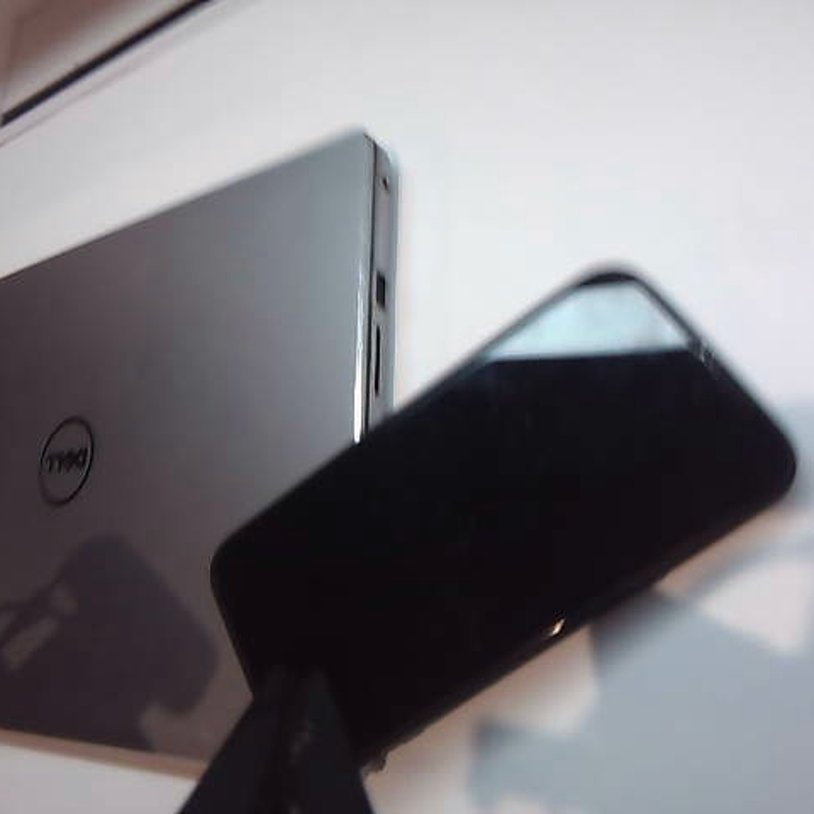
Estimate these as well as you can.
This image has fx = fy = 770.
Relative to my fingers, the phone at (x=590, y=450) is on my right.
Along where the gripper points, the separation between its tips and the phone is 11 cm.
